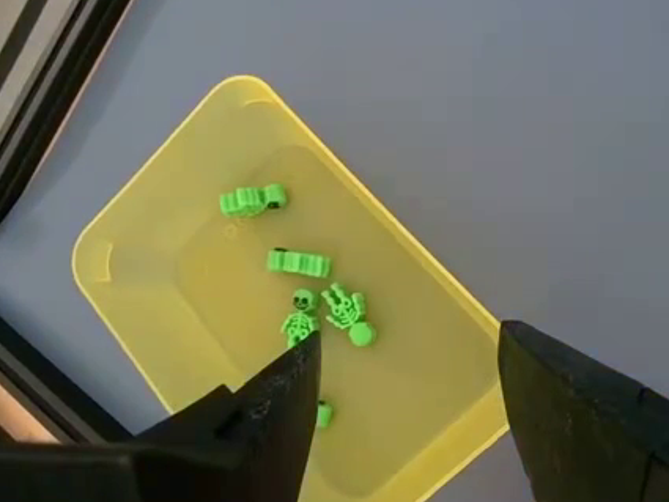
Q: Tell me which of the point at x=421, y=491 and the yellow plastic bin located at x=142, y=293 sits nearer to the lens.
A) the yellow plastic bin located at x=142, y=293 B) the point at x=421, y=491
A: B
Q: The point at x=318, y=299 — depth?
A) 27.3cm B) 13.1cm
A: A
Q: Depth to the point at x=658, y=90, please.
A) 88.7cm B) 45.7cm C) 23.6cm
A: C
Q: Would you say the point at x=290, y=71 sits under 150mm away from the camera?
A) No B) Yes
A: A
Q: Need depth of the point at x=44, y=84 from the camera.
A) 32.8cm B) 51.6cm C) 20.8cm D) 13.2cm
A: A
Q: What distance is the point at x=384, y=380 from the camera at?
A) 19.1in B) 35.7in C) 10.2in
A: C
